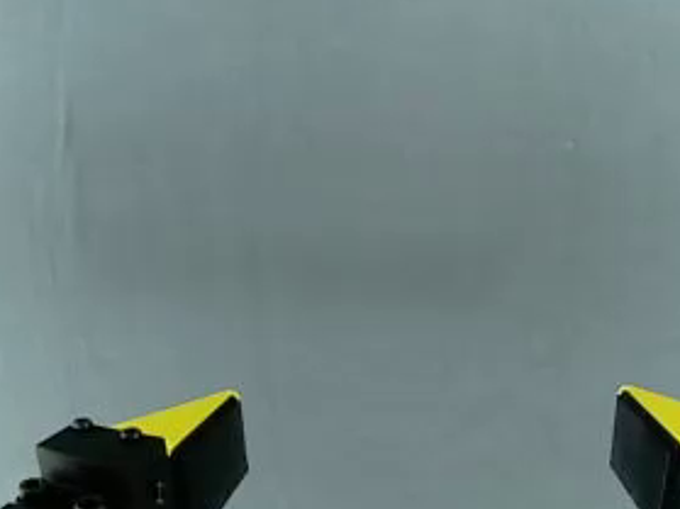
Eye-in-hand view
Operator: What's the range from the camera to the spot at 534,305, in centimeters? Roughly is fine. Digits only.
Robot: 31
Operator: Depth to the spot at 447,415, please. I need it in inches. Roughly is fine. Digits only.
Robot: 13
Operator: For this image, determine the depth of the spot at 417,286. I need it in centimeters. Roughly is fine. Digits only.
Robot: 32
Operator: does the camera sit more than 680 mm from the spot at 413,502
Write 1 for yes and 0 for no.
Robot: 0
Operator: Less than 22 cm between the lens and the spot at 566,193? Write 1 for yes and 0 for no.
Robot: 0
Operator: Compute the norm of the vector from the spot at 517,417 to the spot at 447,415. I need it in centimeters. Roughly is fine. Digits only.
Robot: 5
